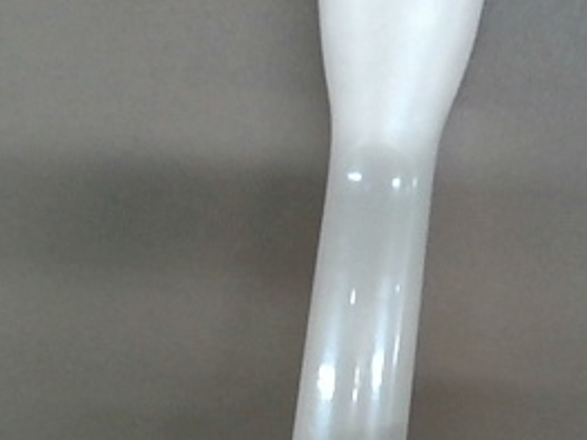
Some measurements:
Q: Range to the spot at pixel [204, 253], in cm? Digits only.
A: 25.4
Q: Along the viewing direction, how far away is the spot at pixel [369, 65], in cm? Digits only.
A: 18.6
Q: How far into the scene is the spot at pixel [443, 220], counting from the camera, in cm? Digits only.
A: 23.8
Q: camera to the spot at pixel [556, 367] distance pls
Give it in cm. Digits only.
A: 24.1
